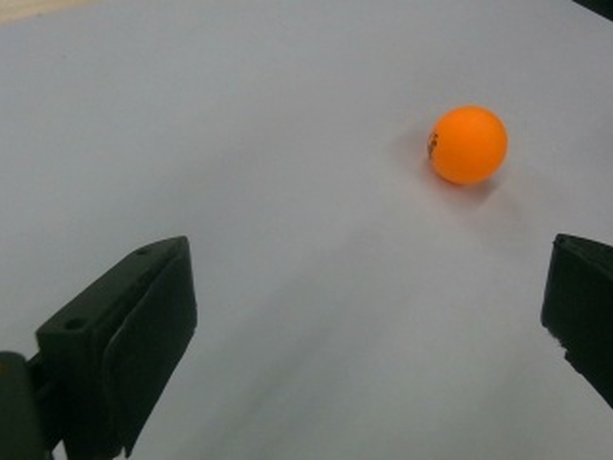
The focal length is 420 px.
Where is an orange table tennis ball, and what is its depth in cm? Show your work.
Position in the image: (466, 146)
Opposite edges: (428, 144), (506, 144)
Span in the image = 506 - 428 = 78 px
Physical span ≈ 3.8 cm
Depth = focal length · physical span / span in the image = 420 · 3.8 / 78 = 20.5 cm
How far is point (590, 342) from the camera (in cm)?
6.6
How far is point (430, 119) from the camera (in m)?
0.26
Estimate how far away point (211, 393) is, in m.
0.15
